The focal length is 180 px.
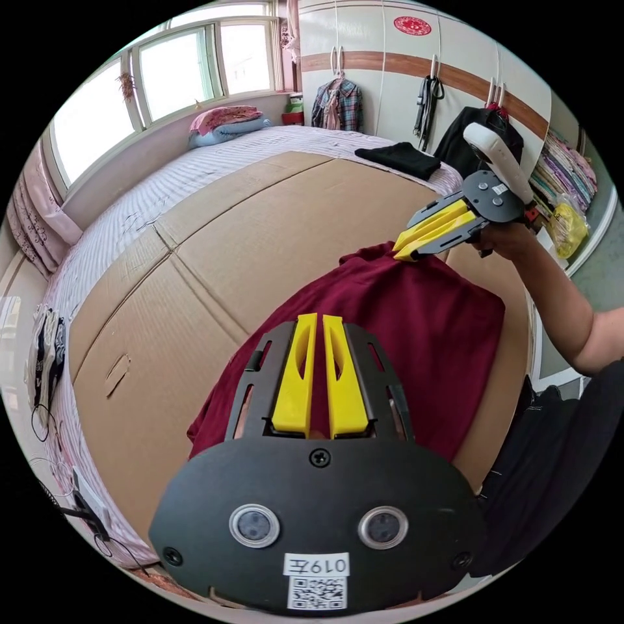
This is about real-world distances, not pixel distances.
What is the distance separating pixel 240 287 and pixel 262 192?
535 mm

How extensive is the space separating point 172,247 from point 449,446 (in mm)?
1010

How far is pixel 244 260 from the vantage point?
48.5 centimetres

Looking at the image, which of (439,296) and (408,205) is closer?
(439,296)

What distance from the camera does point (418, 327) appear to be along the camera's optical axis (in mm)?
354

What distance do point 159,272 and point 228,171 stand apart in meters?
0.951

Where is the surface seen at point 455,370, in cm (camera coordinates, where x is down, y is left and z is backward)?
(11.3, -29.8, -31.7)

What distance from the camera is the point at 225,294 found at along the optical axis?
1.426ft

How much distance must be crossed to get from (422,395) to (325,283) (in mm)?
313

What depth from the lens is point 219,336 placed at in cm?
38.3

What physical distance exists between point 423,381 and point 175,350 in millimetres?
562

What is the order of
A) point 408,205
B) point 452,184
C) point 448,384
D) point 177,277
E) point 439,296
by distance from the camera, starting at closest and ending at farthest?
point 448,384 → point 439,296 → point 177,277 → point 408,205 → point 452,184

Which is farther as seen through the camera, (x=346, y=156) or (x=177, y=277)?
(x=346, y=156)

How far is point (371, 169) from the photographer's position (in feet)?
2.599

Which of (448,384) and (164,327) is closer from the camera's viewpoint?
(448,384)

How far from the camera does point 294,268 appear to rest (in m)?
0.462

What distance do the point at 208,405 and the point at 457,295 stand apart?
0.615 meters

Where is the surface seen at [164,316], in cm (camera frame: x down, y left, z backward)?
(-0.2, 42.6, -41.3)

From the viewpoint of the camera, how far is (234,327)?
39.2 cm

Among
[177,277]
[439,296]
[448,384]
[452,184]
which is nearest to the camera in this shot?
[448,384]

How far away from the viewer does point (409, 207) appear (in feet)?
1.988

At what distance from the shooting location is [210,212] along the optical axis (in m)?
0.632

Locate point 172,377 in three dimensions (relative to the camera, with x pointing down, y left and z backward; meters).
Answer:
(0.141, 0.336, -0.338)
